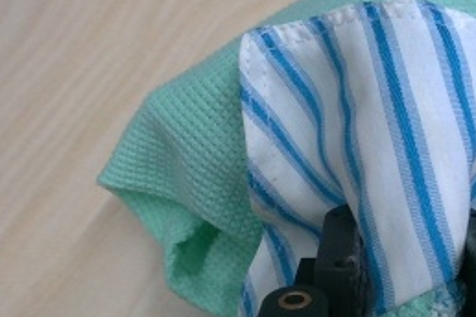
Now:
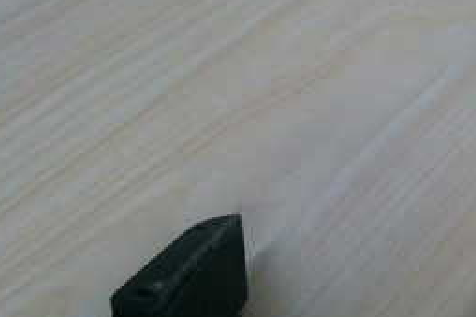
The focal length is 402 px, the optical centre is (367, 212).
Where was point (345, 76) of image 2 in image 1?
[98, 264]
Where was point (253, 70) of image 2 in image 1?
[12, 284]
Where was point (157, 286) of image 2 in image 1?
on the gripper
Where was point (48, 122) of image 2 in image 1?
out of view
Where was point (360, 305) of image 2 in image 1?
out of view
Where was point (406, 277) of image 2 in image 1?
out of view
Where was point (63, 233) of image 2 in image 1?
out of view
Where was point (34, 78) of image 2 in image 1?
out of view
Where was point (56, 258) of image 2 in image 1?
out of view
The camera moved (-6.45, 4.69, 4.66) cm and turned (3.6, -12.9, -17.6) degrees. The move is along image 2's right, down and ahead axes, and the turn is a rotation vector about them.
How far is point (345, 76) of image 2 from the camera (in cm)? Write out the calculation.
Match in image 1: (98, 264)
Lens distortion: small
With the camera's turn undone = (98, 264) rotated by (-3.6, 12.9, 17.6) degrees = (206, 220)
Shift in y = 220 − 76 = 144 px
Pixels from centre = 220 − 212 = 8 px
Depth = (focal length × move down − pixels from centre × move ahead) / shift = (402 × 4.69 − 8 × 4.66) / 144 = (1885.38 − 37.28) / 144 = 1848.1 / 144 = 12.8 cm
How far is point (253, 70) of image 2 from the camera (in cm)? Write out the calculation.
Match in image 1: (12, 284)
Lens distortion: small
With the camera's turn undone = (12, 284) rotated by (-3.6, 12.9, 17.6) degrees = (139, 215)
Shift in y = 215 − 70 = 145 px
Pixels from centre = 215 − 212 = 3 px
Depth = (focal length × move down − pixels from centre × move ahead) / shift = (402 × 4.69 − 3 × 4.66) / 145 = (1885.38 − 13.98) / 145 = 1871.4 / 145 = 12.9 cm
